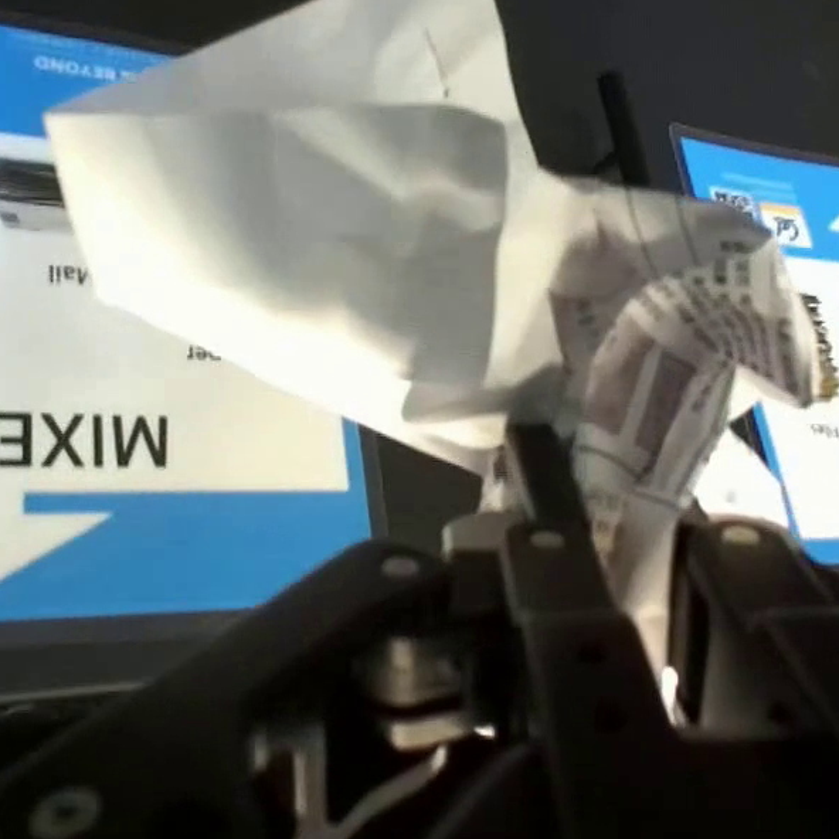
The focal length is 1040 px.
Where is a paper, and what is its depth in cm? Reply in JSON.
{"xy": [325, 218], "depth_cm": 15.8}
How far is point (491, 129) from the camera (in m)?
0.153
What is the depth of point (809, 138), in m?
0.581
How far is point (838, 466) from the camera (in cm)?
47.8
